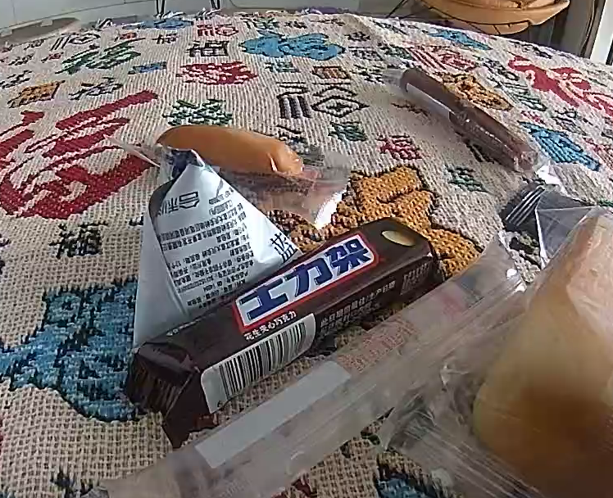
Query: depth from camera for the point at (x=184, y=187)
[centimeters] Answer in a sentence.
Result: In camera coordinates, the point at (x=184, y=187) has a depth of 12.3 centimeters.
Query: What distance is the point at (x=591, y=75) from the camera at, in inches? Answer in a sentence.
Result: Along the camera's viewing axis, the point at (x=591, y=75) is 17.1 inches out.
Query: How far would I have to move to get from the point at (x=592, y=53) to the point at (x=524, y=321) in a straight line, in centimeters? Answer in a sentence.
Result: The actual distance between the point at (x=592, y=53) and the point at (x=524, y=321) is close to 250.4 centimeters.
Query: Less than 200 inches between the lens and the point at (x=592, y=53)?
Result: yep
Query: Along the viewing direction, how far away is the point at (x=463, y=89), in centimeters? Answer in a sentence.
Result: The distance from the camera to the point at (x=463, y=89) is 31.4 centimeters.
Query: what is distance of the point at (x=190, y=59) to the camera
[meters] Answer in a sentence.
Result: The distance from the camera to the point at (x=190, y=59) is 0.318 meters.
